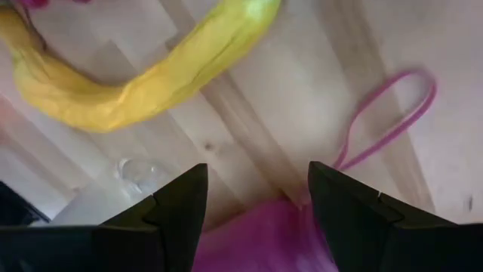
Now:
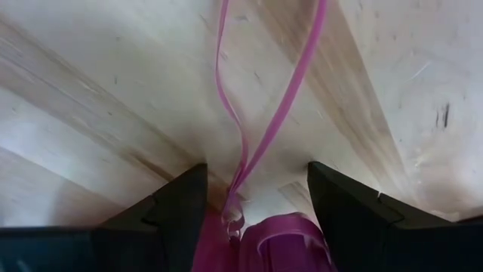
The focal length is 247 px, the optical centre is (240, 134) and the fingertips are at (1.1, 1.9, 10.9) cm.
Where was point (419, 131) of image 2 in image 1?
[452, 204]
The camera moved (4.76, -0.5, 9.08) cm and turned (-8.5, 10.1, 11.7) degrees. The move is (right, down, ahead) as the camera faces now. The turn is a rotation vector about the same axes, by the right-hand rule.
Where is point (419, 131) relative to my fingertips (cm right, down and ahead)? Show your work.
In image 1: (452, 204)
Lens distortion: small, but the point shifts too little to triangulate reliably
Depth ≈ 9.4 cm
Right of the camera = (x − centre x) × depth / focal length = (419 − 240) × 9.4 / 247 = 6.8 cm
Down from the camera = (y − centre y) × depth / focal length = (131 − 134) × 9.4 / 247 = -0.1 cm
From the fingertips = (right, down, depth) − fingertips = (6.8, -0.1, 9.4) − (1.1, 1.9, 10.9) = (5.7, -2.0, -1.5) cm
Is that point where the fingertips would close? no
